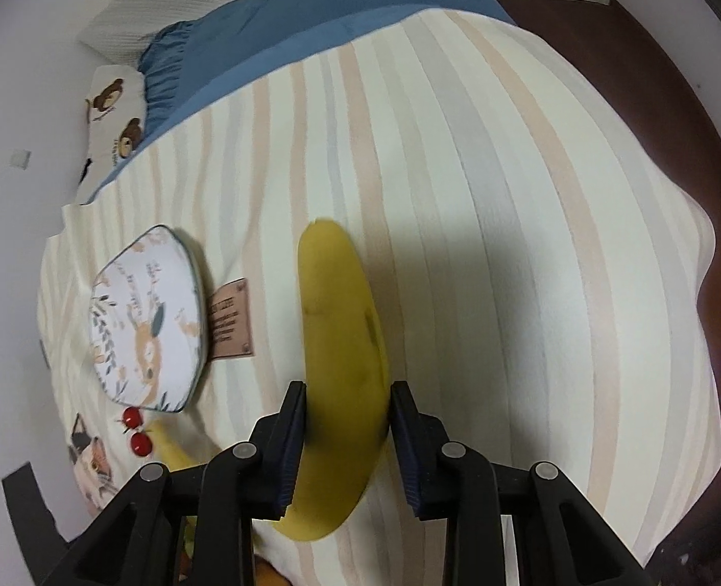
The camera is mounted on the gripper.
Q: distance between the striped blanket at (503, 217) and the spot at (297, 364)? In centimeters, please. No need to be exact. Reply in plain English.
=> ~12 cm
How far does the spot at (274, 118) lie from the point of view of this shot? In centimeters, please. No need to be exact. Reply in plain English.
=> Roughly 21 cm.
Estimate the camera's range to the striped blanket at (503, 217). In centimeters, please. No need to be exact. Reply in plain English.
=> Around 11 cm.
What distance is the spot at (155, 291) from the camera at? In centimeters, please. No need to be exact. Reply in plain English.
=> Close to 25 cm.
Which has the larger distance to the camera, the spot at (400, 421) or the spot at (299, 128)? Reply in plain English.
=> Probably the spot at (299, 128).
